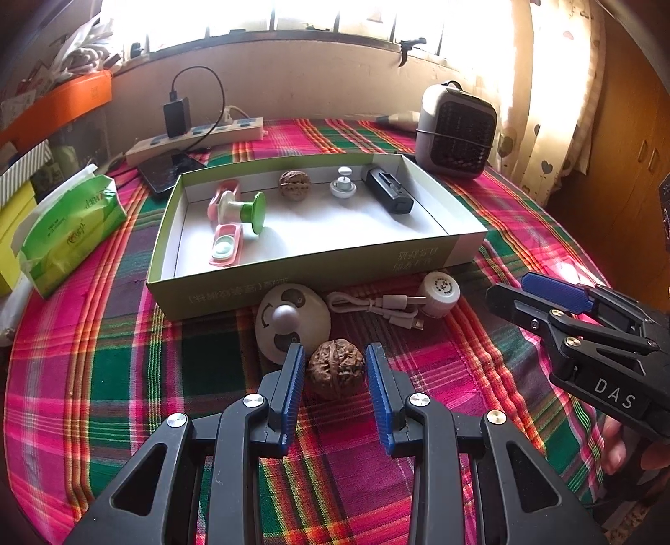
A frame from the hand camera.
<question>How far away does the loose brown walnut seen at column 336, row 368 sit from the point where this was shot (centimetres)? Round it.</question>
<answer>It's 11 centimetres away.</answer>
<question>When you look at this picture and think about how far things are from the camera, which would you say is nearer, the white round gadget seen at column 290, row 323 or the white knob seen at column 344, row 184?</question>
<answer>The white round gadget is closer to the camera.</answer>
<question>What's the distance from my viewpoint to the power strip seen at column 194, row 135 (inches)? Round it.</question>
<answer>Looks like 13 inches.</answer>
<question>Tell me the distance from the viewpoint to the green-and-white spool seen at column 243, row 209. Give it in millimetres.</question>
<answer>Roughly 181 millimetres from the viewpoint.</answer>
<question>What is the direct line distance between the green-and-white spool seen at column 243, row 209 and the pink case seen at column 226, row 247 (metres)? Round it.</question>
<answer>0.04 metres</answer>
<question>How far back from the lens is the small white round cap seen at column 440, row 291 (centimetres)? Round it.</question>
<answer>It's about 16 centimetres away.</answer>
